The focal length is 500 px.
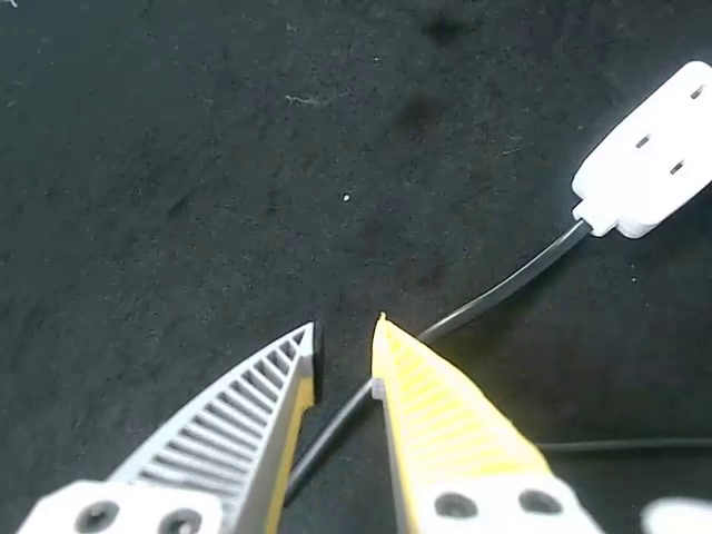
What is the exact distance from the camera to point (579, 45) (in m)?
0.184

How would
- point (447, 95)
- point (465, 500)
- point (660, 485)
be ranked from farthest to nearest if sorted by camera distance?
point (447, 95)
point (660, 485)
point (465, 500)

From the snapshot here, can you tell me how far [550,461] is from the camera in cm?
15.0

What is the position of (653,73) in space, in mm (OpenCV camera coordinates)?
(108, -65, 176)

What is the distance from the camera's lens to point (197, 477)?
81 millimetres

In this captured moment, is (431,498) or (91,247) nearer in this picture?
(431,498)

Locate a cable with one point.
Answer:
[501, 292]

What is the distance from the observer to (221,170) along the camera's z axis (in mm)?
198

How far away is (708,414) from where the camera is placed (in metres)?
0.146

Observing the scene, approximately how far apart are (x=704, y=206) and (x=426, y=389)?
120mm

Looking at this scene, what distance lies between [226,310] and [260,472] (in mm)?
102

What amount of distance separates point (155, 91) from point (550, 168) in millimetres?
160

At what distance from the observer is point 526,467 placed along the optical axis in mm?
84

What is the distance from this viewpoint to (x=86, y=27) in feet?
0.757

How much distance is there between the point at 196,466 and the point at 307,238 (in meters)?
0.109

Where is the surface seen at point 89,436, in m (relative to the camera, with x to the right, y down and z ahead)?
(-0.089, 0.062, 0.178)

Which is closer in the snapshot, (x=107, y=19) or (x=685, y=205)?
(x=685, y=205)

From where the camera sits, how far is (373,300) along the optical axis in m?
0.173
